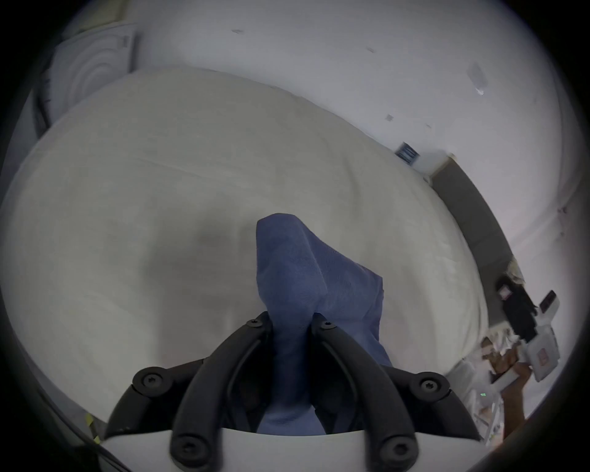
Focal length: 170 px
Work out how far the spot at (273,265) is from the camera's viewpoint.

11.7 centimeters

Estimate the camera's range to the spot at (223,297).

17.0 centimeters

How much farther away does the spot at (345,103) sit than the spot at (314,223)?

50.0 centimeters

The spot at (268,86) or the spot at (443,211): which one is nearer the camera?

the spot at (268,86)

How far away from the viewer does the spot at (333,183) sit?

36.3 centimeters

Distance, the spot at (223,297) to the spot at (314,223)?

17.5 centimeters

